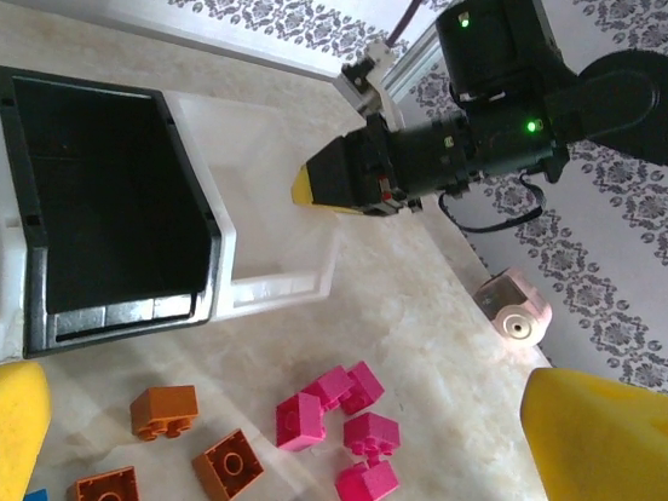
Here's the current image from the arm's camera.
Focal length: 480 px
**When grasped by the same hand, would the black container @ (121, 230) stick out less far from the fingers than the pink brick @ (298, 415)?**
No

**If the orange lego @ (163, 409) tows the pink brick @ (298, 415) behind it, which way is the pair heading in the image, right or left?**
Left

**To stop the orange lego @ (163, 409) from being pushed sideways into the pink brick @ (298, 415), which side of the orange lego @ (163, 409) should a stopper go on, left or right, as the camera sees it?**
Right

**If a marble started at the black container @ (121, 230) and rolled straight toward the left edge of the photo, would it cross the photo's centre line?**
No

